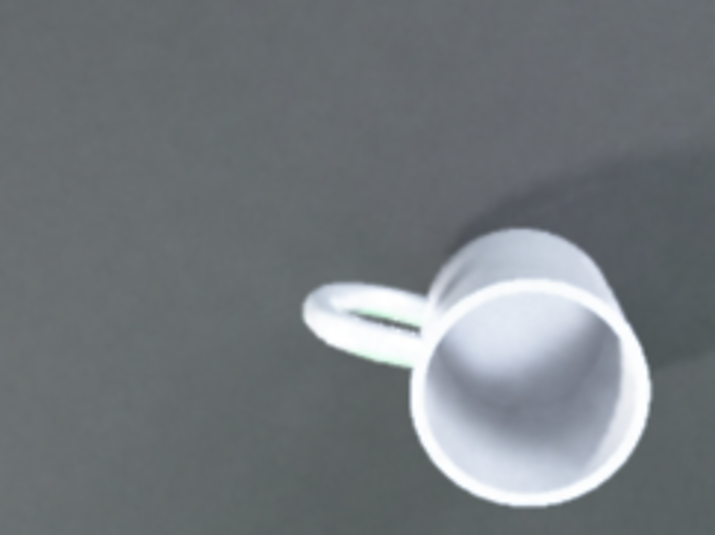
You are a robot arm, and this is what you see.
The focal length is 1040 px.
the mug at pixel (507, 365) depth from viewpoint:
361 mm.
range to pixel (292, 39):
349 mm.
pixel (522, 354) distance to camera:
359 mm.
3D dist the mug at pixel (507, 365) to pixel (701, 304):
71 mm.
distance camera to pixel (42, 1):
356 mm.
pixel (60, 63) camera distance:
359 mm.
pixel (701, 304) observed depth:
352 mm.
